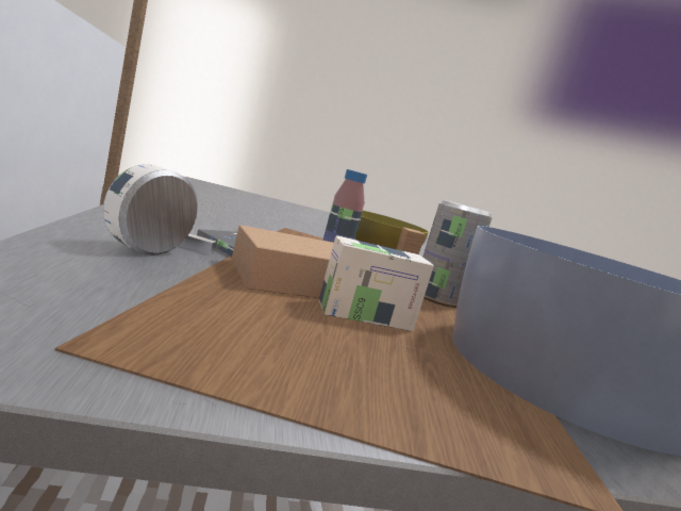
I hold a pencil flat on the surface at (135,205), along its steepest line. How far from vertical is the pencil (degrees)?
0 deg
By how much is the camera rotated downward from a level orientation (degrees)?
11 deg
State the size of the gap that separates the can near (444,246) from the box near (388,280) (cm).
10.3 centimeters
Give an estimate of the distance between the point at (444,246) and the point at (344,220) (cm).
14.8 centimeters
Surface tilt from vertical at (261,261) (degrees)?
0 deg
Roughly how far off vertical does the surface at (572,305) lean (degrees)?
3 deg
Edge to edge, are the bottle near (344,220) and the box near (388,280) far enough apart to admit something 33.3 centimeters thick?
No
